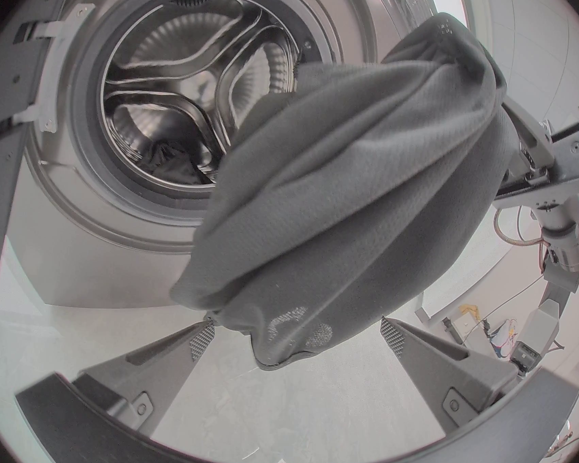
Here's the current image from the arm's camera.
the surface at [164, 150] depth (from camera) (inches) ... 12.2
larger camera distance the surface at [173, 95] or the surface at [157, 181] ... surface at [173, 95]
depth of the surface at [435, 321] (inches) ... 48.8
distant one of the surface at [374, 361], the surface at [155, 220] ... surface at [374, 361]
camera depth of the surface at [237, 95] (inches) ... 14.7
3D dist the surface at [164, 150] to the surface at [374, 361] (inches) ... 42.5
